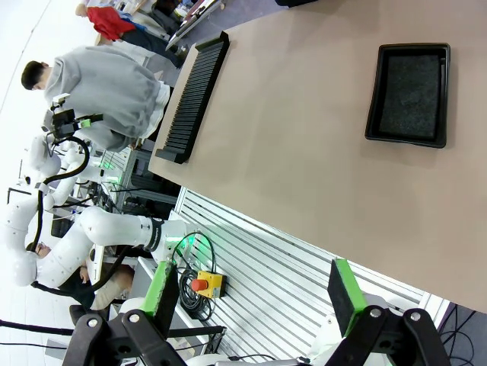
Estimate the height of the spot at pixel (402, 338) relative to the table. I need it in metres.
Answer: Relative to the table, the height of the spot at pixel (402, 338) is 0.321 meters.
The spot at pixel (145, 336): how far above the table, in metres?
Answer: The spot at pixel (145, 336) is 0.390 meters above the table.
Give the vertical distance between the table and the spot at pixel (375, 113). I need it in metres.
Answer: Measured up from the table, the spot at pixel (375, 113) is at 0.025 meters.
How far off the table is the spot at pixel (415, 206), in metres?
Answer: Measured up from the table, the spot at pixel (415, 206) is at 0.000 meters.
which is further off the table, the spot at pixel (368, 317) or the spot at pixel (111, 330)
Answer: The one that's higher is the spot at pixel (111, 330).
